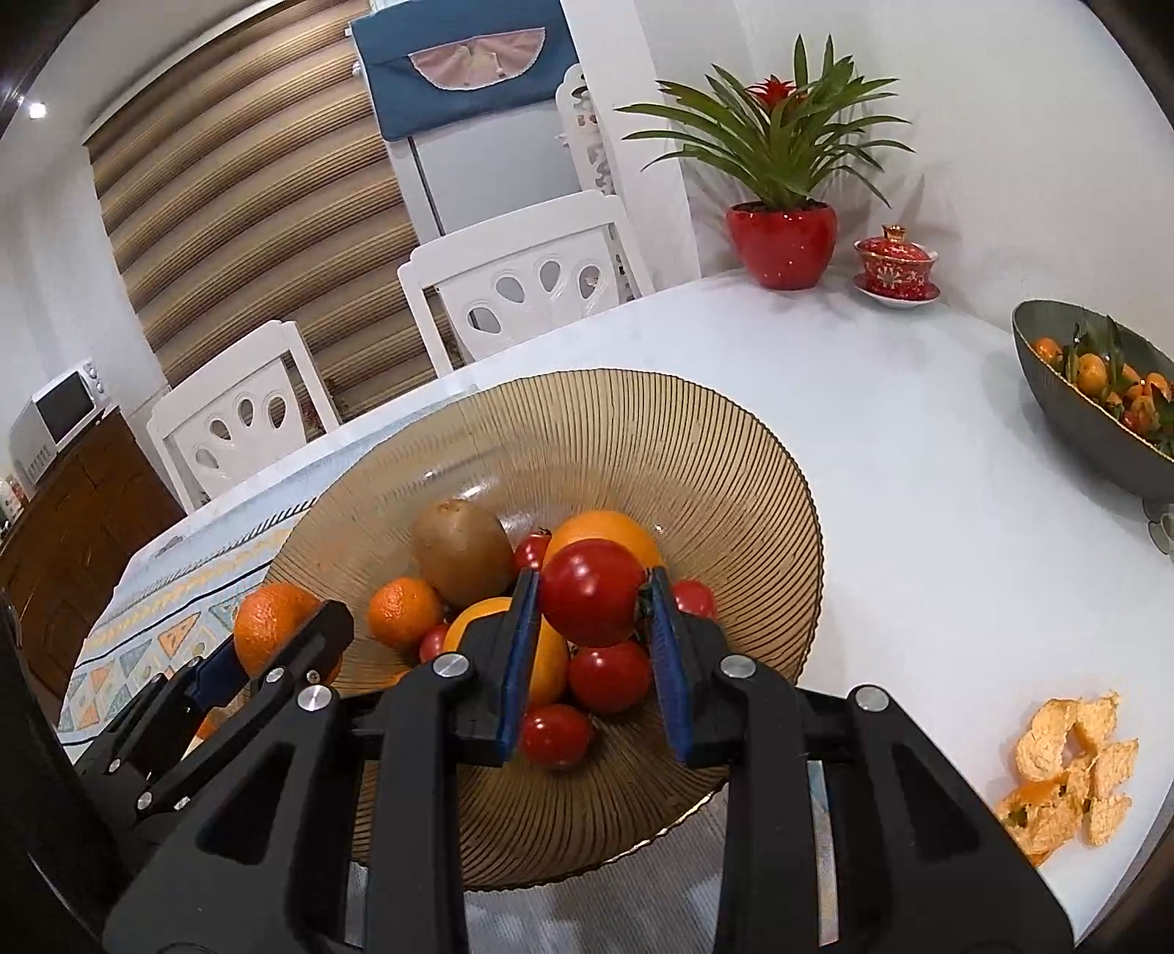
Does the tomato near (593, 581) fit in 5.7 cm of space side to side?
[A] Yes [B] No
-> A
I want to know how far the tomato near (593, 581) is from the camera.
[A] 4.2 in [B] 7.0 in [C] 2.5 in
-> A
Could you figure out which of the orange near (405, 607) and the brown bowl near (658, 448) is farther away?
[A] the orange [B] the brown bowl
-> B
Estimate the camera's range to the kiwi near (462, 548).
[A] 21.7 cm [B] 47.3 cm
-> A
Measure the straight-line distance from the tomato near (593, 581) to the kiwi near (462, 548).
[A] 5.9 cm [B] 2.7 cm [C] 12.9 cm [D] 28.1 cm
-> C
